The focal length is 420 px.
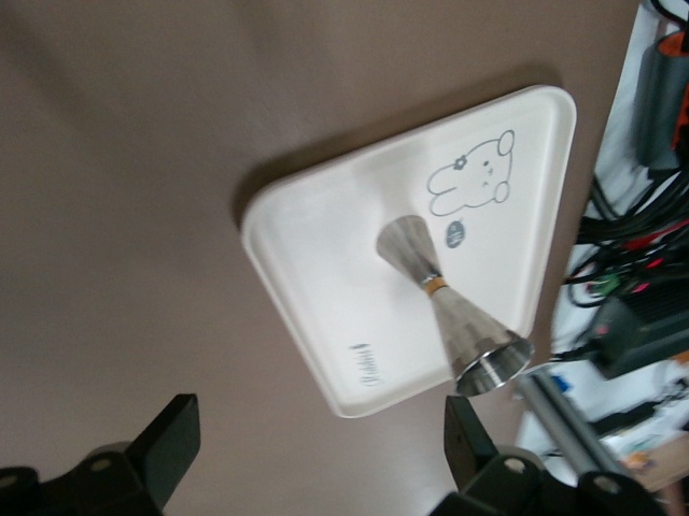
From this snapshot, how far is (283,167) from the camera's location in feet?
0.755

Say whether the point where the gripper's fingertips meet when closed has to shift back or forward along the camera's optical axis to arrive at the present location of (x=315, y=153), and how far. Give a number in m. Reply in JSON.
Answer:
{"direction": "forward", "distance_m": 0.067}

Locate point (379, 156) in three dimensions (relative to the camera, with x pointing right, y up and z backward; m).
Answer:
(0.018, 0.062, -0.245)

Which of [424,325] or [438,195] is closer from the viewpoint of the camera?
[438,195]

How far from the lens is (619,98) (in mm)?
298

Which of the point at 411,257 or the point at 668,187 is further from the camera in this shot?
the point at 668,187

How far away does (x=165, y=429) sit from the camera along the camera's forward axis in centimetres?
12.3

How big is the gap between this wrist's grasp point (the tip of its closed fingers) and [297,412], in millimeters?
272

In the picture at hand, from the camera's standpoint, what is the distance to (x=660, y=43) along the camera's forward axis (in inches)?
10.63

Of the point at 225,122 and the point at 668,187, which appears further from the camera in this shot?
the point at 668,187

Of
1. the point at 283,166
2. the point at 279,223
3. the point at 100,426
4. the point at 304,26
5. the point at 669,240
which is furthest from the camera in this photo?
the point at 669,240

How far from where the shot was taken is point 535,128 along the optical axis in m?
0.269

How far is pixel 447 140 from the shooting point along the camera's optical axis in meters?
0.253

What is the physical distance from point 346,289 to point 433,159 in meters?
0.114

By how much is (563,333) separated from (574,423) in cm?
10.7

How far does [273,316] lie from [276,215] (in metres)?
0.093

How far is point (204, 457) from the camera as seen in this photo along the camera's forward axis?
41.6cm

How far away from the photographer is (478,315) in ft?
0.753

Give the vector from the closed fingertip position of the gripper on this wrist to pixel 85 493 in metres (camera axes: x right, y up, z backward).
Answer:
(-0.049, 0.010, 0.071)

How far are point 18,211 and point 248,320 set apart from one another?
15.1 centimetres

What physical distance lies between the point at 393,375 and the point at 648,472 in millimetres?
1482

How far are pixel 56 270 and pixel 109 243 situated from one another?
0.107 feet

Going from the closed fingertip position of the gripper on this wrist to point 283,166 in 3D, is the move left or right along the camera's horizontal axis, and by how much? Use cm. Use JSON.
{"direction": "left", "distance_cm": 2.5}

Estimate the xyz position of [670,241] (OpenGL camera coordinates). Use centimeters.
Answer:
(32.0, 2.1, -41.1)

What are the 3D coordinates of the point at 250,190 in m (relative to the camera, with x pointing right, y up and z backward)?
(-0.055, 0.040, -0.233)

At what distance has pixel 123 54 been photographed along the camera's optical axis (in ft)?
0.560

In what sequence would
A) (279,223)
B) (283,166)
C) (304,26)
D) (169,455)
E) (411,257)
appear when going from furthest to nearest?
(411,257) → (279,223) → (283,166) → (304,26) → (169,455)
